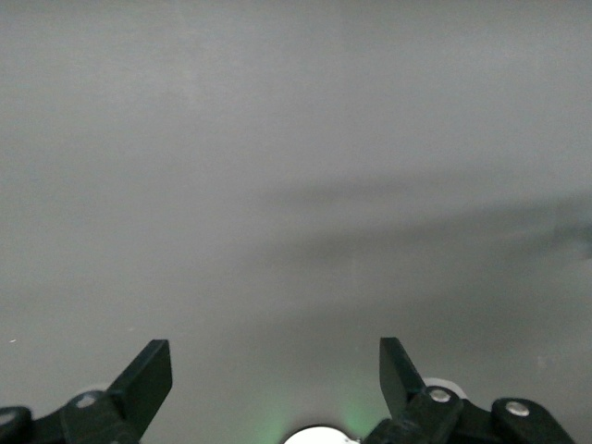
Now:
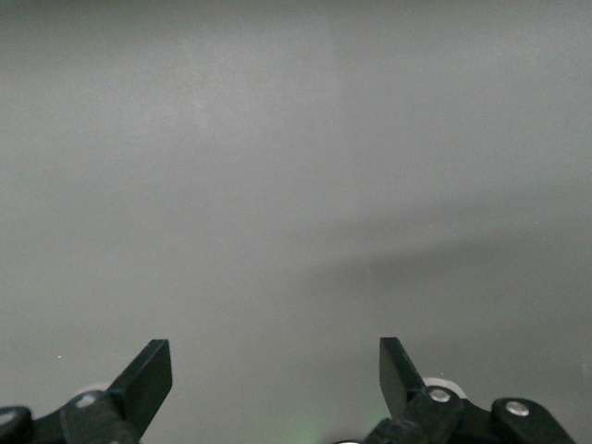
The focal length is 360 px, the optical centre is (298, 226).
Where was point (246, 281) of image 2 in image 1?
[228, 268]
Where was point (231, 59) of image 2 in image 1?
[229, 27]
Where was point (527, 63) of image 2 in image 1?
[532, 67]
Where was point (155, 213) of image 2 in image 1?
[133, 191]
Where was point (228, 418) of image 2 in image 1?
[201, 402]
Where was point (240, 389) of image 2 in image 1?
[214, 375]
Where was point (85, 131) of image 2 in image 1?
[52, 92]
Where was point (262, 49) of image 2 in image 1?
[264, 20]
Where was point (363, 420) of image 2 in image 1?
[334, 405]
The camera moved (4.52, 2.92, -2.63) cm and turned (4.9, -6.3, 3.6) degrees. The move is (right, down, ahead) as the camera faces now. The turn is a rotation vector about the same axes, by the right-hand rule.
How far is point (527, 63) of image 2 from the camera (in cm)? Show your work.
Match in image 1: (532, 67)
Lens distortion: small
Without the rotation = (532, 67) rotated by (-4.9, 6.3, -3.6) degrees = (572, 76)
Disparity in x = 572 − 527 = 45 px
Pixels from centre = 572 − 298 = 274 px
Depth = (focal length × move right − pixels from centre × move ahead) ÷ disparity = (360 × 4.52 − 274 × (-2.63)) ÷ 45 = (1627.2 − (-720.62)) ÷ 45 = 2347.82 ÷ 45 = 52.2 cm
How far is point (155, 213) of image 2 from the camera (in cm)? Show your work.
Match in image 1: (133, 191)
Lens distortion: small
Without the rotation = (133, 191) rotated by (-4.9, 6.3, -3.6) degrees = (178, 231)
Disparity in x = 178 − 155 = 23 px
Pixels from centre = 178 − 298 = -120 px
Depth = (focal length × move right − pixels from centre × move ahead) ÷ disparity = (360 × 4.52 − (-120) × (-2.63)) ÷ 23 = (1627.2 − 315.6) ÷ 23 = 1311.6 ÷ 23 = 57.0 cm
